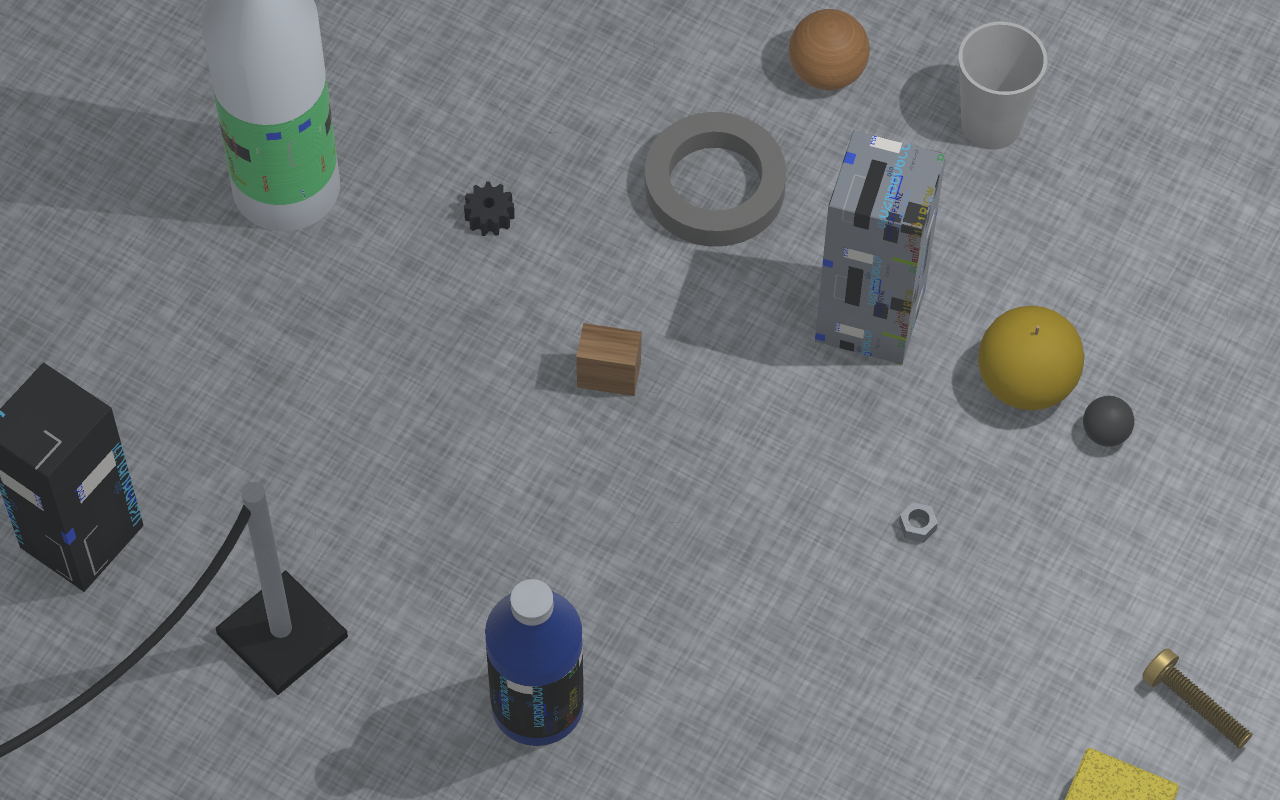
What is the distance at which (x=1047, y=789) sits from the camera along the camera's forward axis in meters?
2.50

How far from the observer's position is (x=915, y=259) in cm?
253.8

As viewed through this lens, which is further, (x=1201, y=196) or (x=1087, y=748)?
(x=1201, y=196)

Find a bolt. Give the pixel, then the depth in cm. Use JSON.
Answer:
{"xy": [1194, 696], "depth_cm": 251.9}

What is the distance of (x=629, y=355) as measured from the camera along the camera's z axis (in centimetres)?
262.5

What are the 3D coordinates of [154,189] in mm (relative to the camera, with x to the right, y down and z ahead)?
(-396, -172, 2754)

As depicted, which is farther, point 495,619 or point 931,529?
point 931,529

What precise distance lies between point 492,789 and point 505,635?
157mm

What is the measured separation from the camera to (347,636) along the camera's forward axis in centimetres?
255.7

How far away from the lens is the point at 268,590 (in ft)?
8.11

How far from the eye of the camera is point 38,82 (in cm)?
280.5

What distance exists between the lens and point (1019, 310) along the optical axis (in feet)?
8.61

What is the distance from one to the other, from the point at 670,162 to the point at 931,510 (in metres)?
0.37

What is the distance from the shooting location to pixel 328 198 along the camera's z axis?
8.955ft

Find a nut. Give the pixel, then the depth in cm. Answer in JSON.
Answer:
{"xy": [921, 513], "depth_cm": 260.6}

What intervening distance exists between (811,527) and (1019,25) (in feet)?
1.48

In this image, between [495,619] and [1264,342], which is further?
[1264,342]

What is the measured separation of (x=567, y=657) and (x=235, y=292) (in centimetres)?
48.5

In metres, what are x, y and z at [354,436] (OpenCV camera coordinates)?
(-0.223, 0.029, 2.644)
